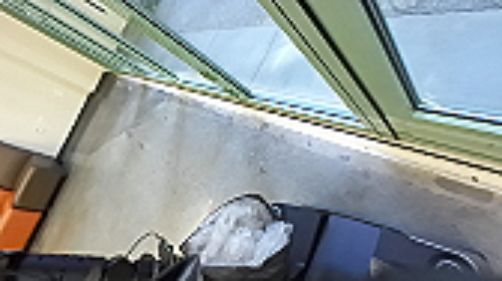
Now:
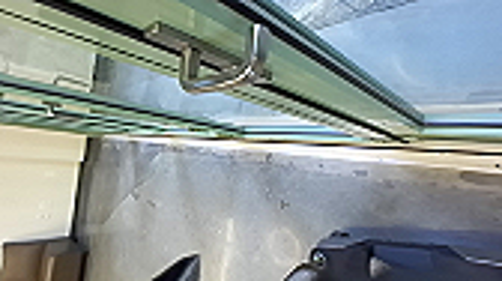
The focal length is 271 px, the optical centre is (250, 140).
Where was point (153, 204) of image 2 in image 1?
[142, 146]
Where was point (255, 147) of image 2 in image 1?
[255, 114]
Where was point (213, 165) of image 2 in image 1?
[210, 123]
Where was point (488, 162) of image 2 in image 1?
[466, 173]
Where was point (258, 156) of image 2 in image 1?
[254, 123]
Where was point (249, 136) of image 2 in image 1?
[254, 101]
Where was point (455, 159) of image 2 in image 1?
[437, 164]
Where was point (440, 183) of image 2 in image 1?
[415, 183]
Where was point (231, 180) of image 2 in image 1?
[221, 139]
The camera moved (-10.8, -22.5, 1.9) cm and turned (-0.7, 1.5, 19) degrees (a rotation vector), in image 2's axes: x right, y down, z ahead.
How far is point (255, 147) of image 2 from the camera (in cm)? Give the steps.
Same point in image 1: (255, 114)
Lens distortion: small
Corrected for the turn = (255, 114) rotated by (0.7, -1.5, -19) degrees = (239, 112)
Shift in y = 112 - 147 = -35 px
Pixels from centre = 112 - 140 = -28 px
Depth = (focal length * move down - pixels from centre * move ahead) / shift = (271 * (-22.5) - (-28) * 1.9) / (-35) = (-6097.5 - (-53.2)) / (-35) = -6044.3 / (-35) = 172.7 cm
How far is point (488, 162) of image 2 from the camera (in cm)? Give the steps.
Same point in image 1: (466, 173)
Lens distortion: small
Corrected for the turn = (466, 173) rotated by (0.7, -1.5, -19) degrees = (453, 100)
Shift in y = 100 - 162 = -62 px
Pixels from centre = 100 - 140 = -40 px
Depth = (focal length * move down - pixels from centre * move ahead) / shift = (271 * (-22.5) - (-40) * 1.9) / (-62) = (-6097.5 - (-76)) / (-62) = -6021.5 / (-62) = 97.1 cm
